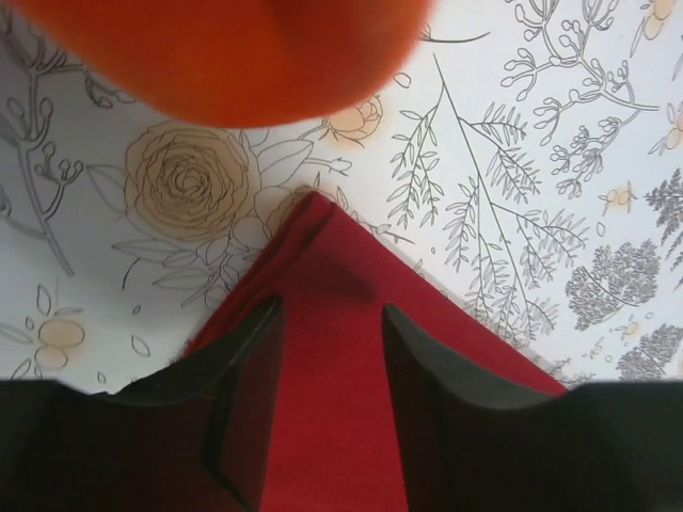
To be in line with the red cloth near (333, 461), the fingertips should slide 2 mm to the right.
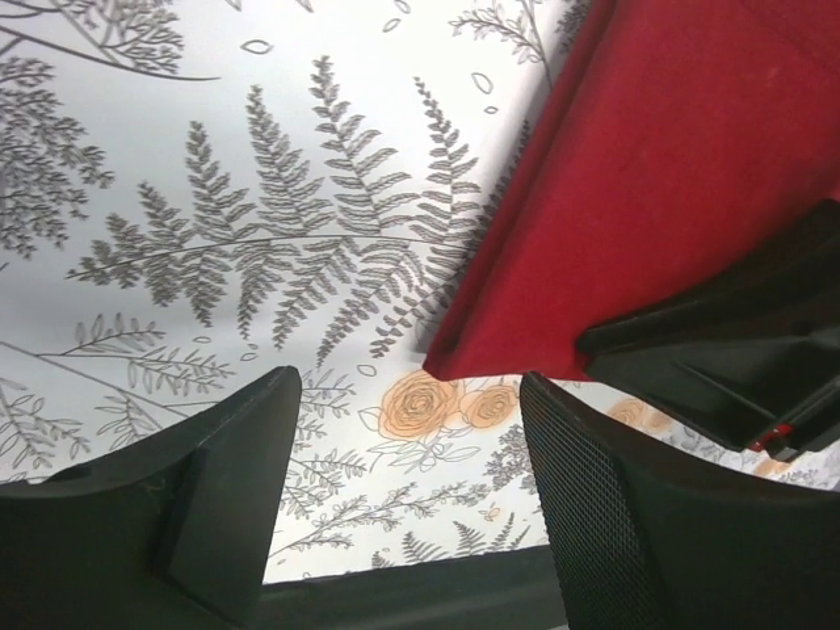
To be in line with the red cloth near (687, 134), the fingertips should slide 101 mm to the right.
